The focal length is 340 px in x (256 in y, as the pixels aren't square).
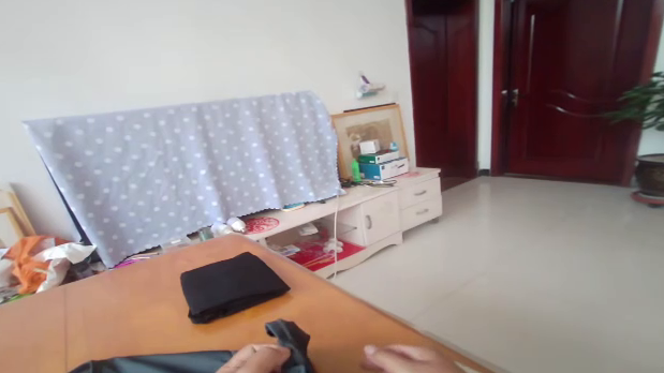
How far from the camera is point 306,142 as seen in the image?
1.753 metres

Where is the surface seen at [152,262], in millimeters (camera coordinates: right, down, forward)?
(-462, 261, 813)

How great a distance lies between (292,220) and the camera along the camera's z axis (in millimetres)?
1601

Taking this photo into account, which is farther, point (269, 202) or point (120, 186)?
point (269, 202)

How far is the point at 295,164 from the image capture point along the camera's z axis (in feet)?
5.645

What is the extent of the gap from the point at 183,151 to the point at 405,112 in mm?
1820

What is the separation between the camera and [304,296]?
609mm

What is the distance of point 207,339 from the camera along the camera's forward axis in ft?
1.670

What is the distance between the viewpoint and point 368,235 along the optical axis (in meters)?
2.024

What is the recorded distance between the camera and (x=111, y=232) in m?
1.230

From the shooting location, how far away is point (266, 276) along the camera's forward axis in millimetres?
638

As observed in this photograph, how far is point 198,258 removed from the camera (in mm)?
820

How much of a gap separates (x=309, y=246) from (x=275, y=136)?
0.861 metres

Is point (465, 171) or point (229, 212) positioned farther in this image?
point (465, 171)

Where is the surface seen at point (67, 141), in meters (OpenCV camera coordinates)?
(-0.935, -0.213, 1.062)

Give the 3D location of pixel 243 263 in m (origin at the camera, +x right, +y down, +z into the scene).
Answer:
(-0.183, 0.213, 0.684)

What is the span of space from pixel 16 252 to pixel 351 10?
221.3cm

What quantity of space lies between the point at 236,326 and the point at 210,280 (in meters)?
0.131

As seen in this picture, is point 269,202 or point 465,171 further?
point 465,171

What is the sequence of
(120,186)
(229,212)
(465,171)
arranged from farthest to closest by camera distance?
1. (465,171)
2. (229,212)
3. (120,186)

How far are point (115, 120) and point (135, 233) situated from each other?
1.986ft

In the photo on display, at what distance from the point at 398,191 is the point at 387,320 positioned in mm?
1609

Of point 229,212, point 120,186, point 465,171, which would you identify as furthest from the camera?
point 465,171
